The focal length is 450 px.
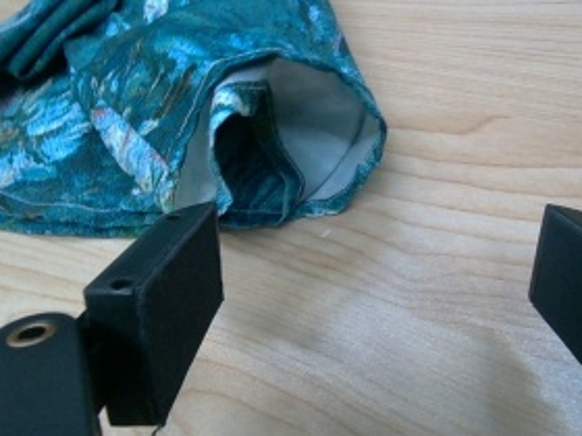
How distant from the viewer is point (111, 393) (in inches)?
2.84

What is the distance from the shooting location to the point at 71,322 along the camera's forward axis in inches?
2.69

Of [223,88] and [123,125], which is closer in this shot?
[223,88]

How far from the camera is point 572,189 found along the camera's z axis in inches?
5.24

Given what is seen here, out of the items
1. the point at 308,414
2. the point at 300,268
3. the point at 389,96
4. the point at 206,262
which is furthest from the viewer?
the point at 389,96

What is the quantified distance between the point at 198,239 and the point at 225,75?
51 millimetres

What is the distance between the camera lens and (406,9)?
0.215 meters

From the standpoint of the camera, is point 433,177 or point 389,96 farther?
point 389,96

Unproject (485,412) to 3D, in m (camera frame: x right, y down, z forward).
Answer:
(0.046, 0.046, 0.103)

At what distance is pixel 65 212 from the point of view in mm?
172

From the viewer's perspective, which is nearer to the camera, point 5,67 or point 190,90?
point 190,90

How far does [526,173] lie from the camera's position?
14.1cm

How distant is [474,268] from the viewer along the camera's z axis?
0.125 meters

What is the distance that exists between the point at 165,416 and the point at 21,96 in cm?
21.7

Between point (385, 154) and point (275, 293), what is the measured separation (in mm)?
64

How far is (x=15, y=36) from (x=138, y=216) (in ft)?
0.433

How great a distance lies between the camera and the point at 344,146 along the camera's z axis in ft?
0.508

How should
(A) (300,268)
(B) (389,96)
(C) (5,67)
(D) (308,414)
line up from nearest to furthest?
(D) (308,414)
(A) (300,268)
(B) (389,96)
(C) (5,67)

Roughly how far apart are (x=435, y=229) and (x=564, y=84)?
0.084m

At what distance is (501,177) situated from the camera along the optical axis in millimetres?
142

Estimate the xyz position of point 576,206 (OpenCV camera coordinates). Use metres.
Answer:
(0.087, -0.003, 0.129)

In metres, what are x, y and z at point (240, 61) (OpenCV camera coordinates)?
(-0.013, -0.042, 0.122)

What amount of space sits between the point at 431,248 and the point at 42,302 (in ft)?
0.410
